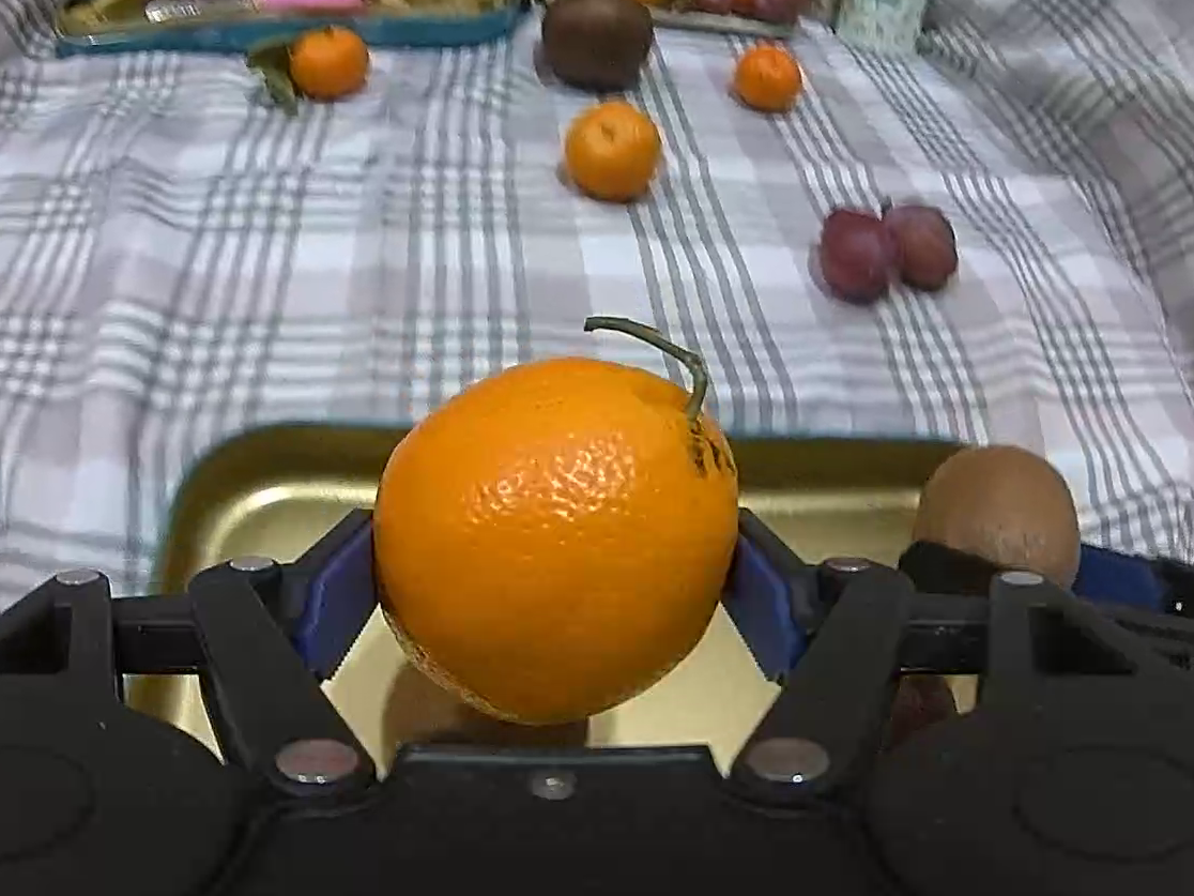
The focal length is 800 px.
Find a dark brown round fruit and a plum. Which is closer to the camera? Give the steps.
Dark brown round fruit: pixel (594, 34), depth: about 41.2 cm
Plum: pixel (856, 247), depth: about 33.2 cm
Comparison: 33.2 < 41.2
Answer: plum
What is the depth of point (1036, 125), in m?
0.468
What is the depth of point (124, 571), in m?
0.226
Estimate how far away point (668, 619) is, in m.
0.123
